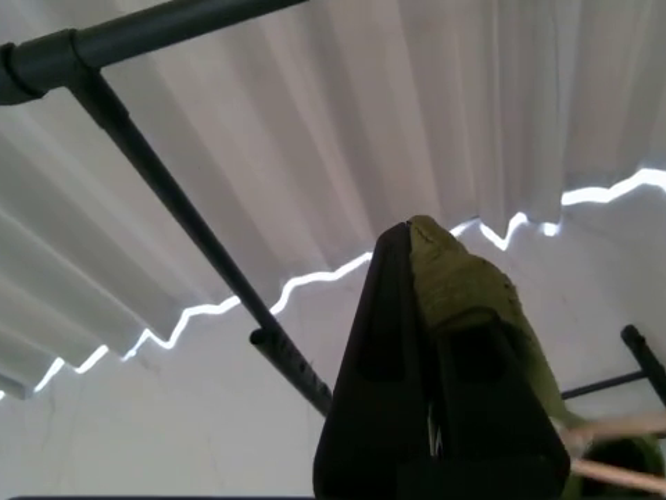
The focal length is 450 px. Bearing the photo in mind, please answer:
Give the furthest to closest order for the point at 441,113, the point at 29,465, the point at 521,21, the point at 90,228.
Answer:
the point at 29,465, the point at 90,228, the point at 441,113, the point at 521,21

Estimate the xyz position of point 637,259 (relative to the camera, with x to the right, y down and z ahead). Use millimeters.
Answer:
(906, 27, 1253)

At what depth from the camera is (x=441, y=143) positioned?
1195 millimetres

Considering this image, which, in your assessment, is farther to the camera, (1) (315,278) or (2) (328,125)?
(1) (315,278)

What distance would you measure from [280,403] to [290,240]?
48.6 cm

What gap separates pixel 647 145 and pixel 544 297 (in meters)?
0.575

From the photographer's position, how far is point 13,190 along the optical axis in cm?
115.8

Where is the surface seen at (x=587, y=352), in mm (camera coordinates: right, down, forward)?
(683, 274, 1143)

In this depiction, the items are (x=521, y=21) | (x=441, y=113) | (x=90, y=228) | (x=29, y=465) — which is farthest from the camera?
(x=29, y=465)

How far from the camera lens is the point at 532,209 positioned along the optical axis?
4.532ft

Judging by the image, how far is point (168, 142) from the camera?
3.645 ft

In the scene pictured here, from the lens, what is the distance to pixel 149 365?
1554 millimetres

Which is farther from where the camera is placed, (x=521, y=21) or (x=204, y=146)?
(x=204, y=146)

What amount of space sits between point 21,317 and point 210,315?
543 millimetres

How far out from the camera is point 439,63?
1.027 m

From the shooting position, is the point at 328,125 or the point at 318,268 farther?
the point at 318,268

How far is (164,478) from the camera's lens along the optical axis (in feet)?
4.277

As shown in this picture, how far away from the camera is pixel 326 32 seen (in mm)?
962

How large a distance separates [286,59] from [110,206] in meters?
0.625

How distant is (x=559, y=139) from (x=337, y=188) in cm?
61.5

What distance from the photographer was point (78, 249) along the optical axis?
131.2cm

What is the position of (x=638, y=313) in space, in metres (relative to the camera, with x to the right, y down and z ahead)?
(0.843, 0.174, 1.160)

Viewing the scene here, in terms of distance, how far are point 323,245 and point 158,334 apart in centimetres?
64.6
